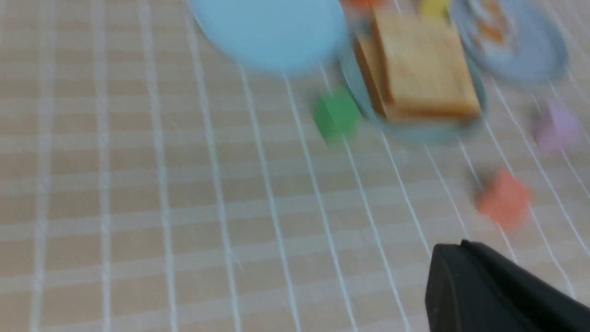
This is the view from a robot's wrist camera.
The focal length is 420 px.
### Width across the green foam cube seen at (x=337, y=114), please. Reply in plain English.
4.8 centimetres or so.

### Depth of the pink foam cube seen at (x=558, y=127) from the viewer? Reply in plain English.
The camera is 49.5 centimetres from the pink foam cube seen at (x=558, y=127).

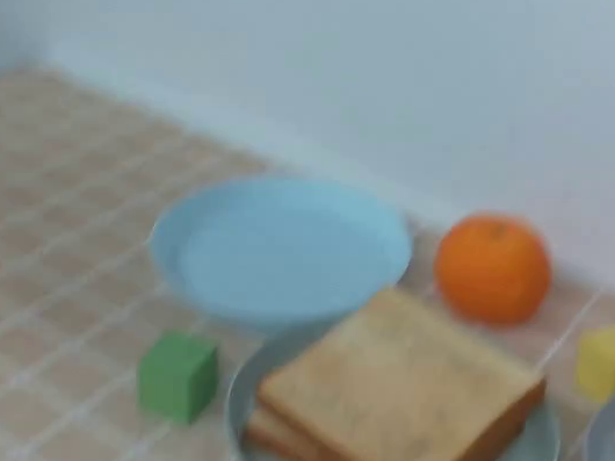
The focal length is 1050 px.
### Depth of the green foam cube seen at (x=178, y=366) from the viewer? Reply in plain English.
The camera is 60.6 centimetres from the green foam cube seen at (x=178, y=366).

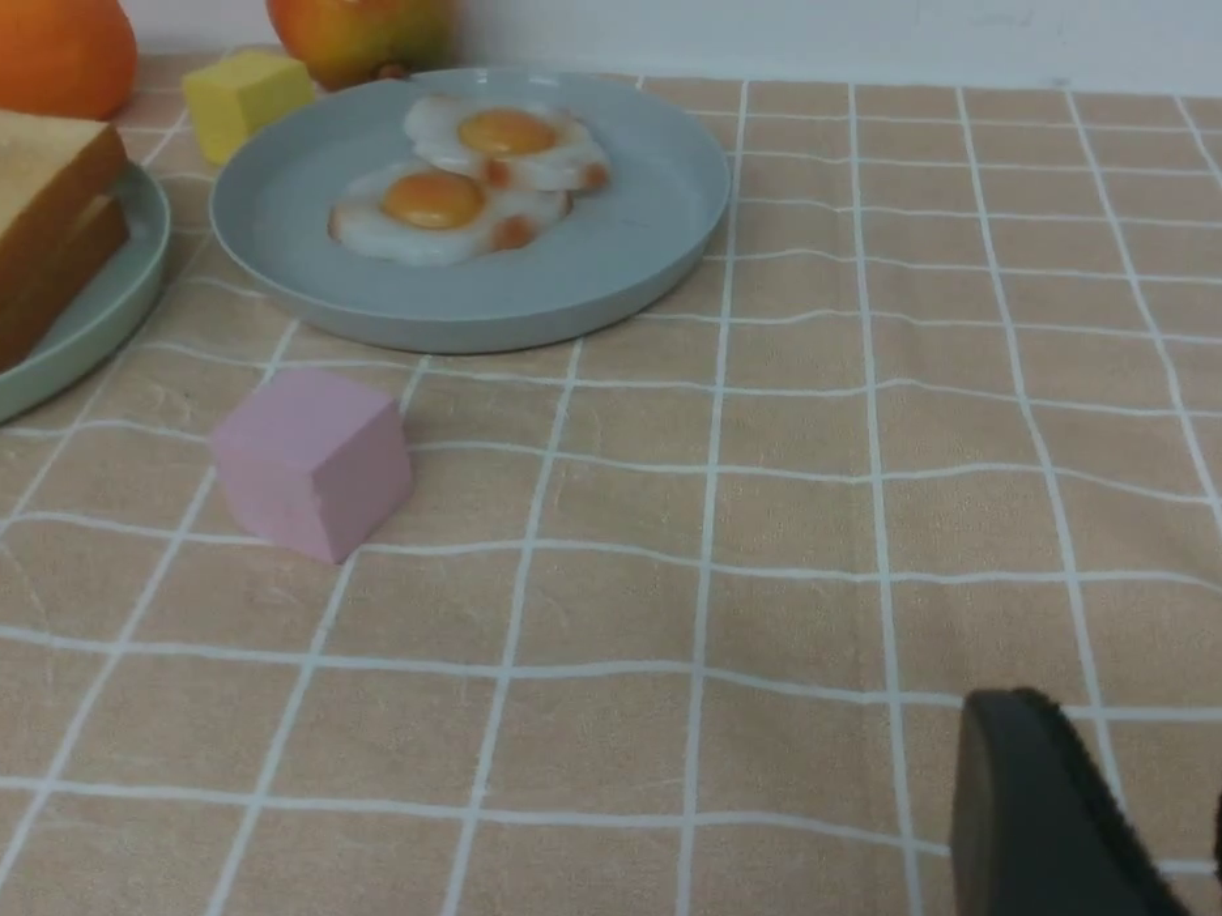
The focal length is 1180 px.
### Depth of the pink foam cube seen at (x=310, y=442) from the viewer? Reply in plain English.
The camera is 30.1 centimetres from the pink foam cube seen at (x=310, y=442).

